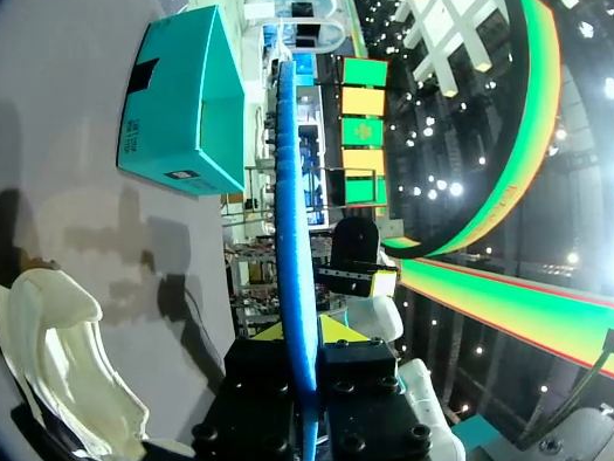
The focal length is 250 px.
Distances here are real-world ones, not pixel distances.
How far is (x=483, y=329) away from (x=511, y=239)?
6.829ft

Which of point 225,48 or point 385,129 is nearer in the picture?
point 225,48

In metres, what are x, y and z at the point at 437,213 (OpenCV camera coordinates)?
(3.252, -0.413, 5.547)

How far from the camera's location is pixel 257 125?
18.039ft

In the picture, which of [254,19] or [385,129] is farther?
[385,129]

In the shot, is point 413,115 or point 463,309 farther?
point 413,115

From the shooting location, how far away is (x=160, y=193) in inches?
16.95

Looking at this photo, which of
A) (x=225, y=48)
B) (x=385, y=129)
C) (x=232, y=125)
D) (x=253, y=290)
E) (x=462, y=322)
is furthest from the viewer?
(x=385, y=129)

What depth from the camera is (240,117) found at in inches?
25.07

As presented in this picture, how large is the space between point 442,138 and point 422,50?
2776mm

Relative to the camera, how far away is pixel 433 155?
5.47 meters

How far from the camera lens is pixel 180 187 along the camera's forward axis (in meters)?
0.48

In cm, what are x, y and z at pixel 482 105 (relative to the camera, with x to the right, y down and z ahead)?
(365.8, -262.4, 373.9)

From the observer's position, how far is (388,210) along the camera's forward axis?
7134 millimetres

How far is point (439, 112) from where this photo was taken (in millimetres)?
5061

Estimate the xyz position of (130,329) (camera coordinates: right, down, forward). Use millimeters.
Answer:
(-267, 149, 280)

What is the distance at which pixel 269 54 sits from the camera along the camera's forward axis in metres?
4.25

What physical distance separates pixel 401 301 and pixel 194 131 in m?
7.81

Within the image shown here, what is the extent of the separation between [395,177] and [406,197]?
67.3cm

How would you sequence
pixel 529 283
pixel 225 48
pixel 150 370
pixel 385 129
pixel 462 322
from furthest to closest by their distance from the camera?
pixel 385 129 → pixel 462 322 → pixel 529 283 → pixel 225 48 → pixel 150 370

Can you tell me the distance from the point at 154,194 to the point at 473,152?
5.65m

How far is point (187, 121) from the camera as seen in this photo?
0.927 ft

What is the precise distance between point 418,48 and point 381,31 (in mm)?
1923
